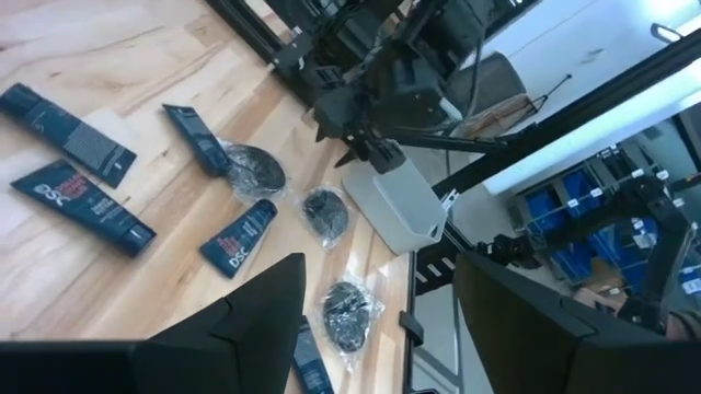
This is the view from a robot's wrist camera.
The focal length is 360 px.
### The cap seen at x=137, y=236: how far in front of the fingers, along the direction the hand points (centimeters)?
That'd be 17 centimeters.

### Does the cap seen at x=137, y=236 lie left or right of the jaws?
Left.

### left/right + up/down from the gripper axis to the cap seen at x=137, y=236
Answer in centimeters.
Shift 19 centimeters left and 8 centimeters down.

